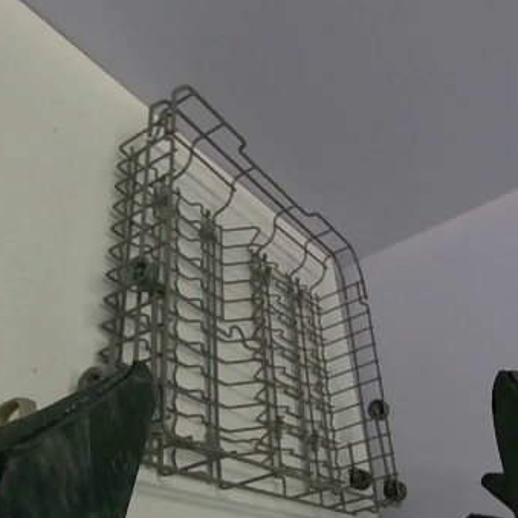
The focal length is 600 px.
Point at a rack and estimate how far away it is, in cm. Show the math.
Location: (240, 295)
Endpoints: (185, 86), (267, 493)
Span in the image = sqrt((267 - 185)**2 + (493 - 86)**2) = 415 px
Real span ~ 51.7 cm
Depth = focal length * real span / span in the image = 600 * 51.7 / 415 = 74.7 cm
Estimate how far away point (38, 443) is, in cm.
9.5
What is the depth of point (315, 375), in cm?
91.5
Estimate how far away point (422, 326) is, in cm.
106.4
